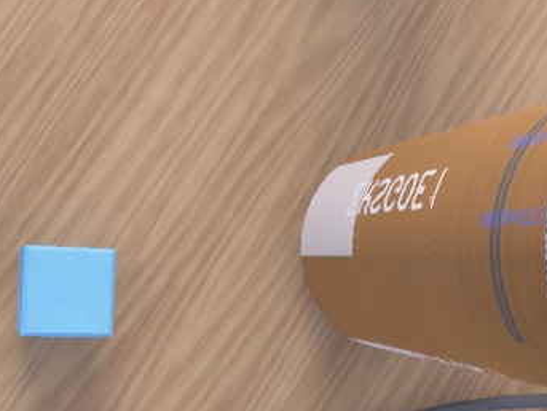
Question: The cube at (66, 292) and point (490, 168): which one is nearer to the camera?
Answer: Point (490, 168).

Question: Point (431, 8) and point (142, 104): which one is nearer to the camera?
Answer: Point (142, 104).

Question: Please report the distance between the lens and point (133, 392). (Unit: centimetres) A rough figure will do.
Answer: ~23 cm.

